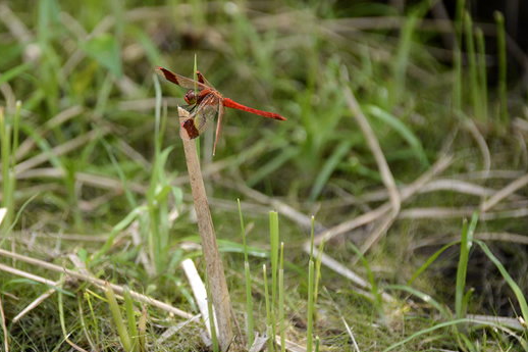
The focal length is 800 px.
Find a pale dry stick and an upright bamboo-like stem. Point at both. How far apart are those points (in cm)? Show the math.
Pale dry stick: at (12, 255), depth ≈ 28.5 cm
Upright bamboo-like stem: at (209, 245), depth ≈ 24.7 cm
Offset across the image ≈ 6.8 cm
Depth offset = 28.5 − 24.7 = 3.8 cm
Distance = √(offset across the image² + depth offset²) = √(6.8² + 3.8²) = 7.8 cm
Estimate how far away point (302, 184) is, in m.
0.40
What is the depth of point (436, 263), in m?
0.34
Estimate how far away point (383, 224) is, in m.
0.36
